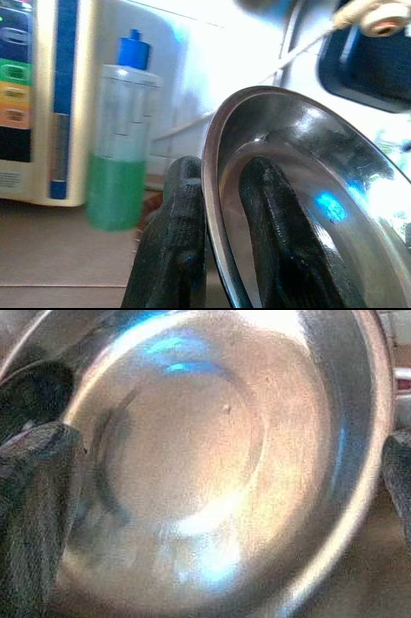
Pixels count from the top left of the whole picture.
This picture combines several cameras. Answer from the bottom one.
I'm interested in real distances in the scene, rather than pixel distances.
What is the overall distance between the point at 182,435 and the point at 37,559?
0.395ft

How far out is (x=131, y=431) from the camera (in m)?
0.20

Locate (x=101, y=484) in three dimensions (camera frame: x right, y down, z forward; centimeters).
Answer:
(-4.3, 0.8, 19.7)

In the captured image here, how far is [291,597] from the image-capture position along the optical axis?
12.3 cm

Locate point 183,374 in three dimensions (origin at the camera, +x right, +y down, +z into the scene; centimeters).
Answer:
(-1.0, -3.9, 20.1)

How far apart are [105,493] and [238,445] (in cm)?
5.9

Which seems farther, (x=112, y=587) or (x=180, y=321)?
(x=180, y=321)

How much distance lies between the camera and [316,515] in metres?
0.14

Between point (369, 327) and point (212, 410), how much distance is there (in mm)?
73

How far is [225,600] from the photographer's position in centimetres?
14.7

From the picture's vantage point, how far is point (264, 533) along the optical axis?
0.513ft

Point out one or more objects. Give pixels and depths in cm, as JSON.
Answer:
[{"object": "bowl", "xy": [224, 442], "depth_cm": 18.2}]

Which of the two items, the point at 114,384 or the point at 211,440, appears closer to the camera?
the point at 211,440

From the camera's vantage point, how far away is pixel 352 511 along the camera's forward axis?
4.83 inches

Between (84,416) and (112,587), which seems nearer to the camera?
(112,587)

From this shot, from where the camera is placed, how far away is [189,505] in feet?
0.59

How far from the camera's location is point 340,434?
149 mm

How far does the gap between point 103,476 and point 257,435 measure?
0.225 feet
